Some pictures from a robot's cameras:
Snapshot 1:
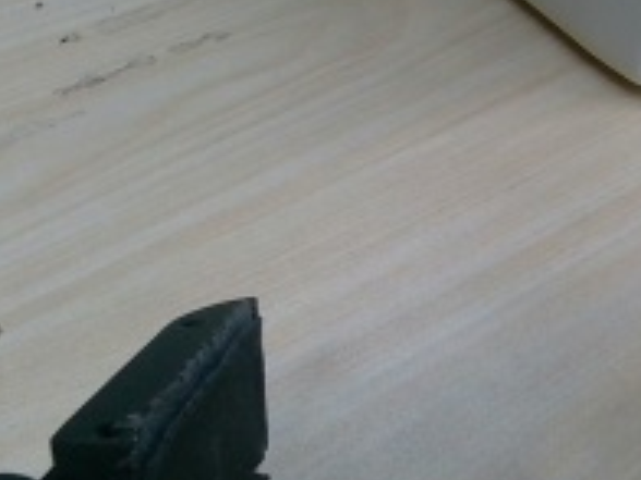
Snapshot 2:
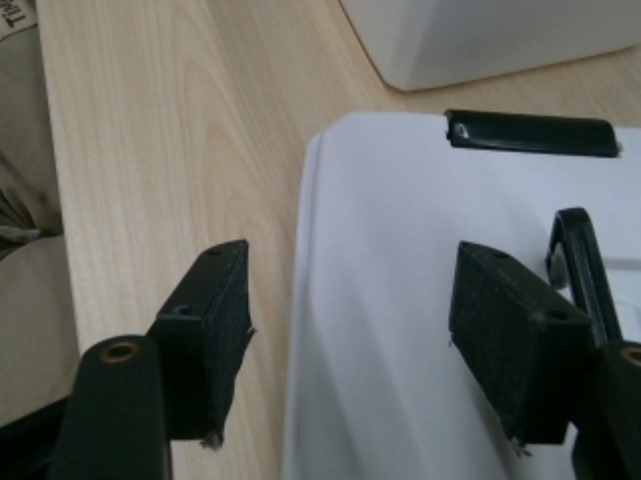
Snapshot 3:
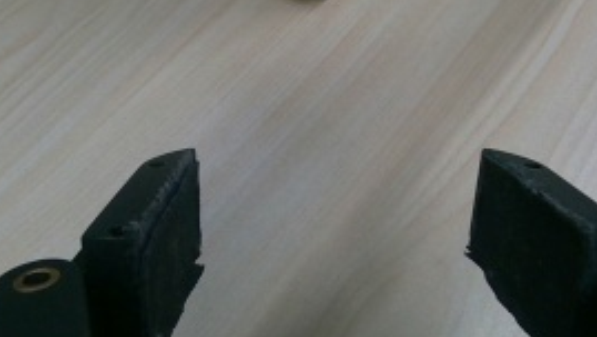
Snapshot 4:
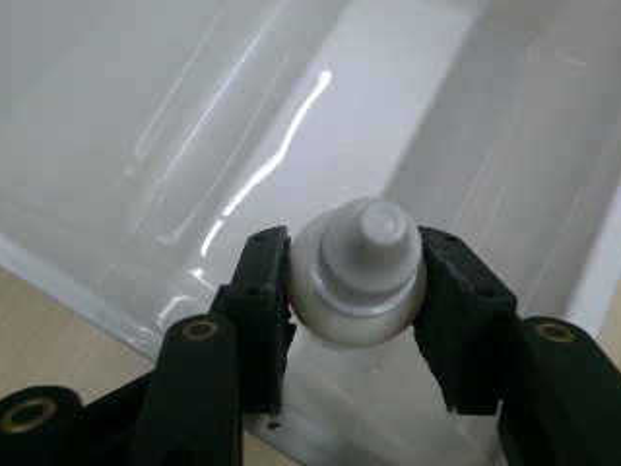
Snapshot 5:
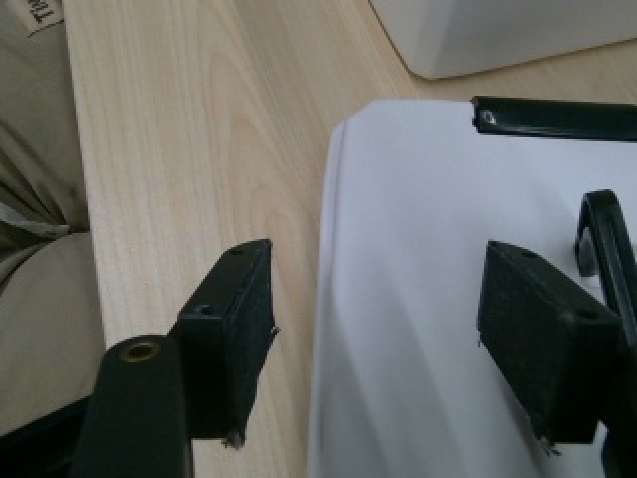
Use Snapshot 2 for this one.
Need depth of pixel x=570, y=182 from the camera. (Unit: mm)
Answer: Somewhere near 166mm.
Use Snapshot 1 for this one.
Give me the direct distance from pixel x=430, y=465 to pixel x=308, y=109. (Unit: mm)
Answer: Best guess: 109mm.
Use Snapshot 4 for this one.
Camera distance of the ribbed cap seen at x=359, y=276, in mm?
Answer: 81mm, roughly.
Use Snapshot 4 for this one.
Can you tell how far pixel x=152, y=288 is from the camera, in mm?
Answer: It's about 219mm away.
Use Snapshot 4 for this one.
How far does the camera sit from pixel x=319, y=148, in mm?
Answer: It's 233mm away.
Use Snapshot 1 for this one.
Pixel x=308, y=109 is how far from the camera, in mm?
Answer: I'd say 203mm.
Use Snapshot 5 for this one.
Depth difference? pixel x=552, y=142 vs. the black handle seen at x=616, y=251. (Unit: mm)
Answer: 67mm behind.
